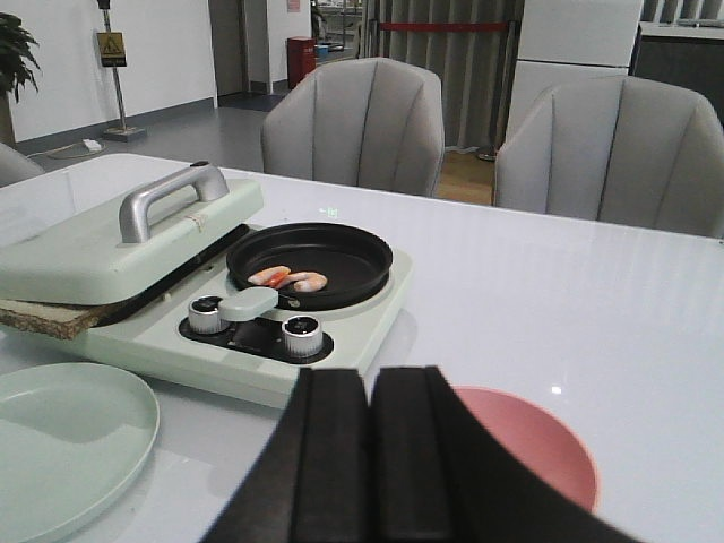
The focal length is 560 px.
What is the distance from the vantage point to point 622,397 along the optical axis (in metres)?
0.496

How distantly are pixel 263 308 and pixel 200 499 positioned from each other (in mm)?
138

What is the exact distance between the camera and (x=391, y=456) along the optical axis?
85 mm

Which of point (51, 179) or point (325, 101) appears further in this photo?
point (325, 101)

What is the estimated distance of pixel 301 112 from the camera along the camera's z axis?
56.71 inches

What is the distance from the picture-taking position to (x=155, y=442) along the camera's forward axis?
0.427 m

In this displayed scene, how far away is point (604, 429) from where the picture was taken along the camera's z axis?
45.8cm

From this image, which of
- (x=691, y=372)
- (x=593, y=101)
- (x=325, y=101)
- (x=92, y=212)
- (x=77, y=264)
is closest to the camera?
(x=77, y=264)

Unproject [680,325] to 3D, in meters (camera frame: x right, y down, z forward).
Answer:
(0.348, 0.072, 0.608)

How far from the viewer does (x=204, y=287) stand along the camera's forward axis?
526mm

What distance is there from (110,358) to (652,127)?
117.2cm

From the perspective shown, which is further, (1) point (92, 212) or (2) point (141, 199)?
(1) point (92, 212)

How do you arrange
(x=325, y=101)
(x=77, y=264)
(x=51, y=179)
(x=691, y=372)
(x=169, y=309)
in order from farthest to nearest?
(x=325, y=101) > (x=51, y=179) > (x=691, y=372) > (x=169, y=309) > (x=77, y=264)

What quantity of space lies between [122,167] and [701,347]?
97.7 cm

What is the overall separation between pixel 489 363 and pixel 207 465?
0.888ft

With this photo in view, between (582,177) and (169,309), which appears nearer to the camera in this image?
(169,309)

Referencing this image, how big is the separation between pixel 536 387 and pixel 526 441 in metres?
0.119

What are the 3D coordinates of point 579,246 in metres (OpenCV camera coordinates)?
(0.312, -0.018, 0.791)

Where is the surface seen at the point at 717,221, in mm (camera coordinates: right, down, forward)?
(705, -73, 1104)

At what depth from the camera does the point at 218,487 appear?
1.283 ft

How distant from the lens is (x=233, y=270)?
0.520 metres

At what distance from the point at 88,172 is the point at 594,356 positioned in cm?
91.9

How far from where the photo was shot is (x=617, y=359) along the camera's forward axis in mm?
548
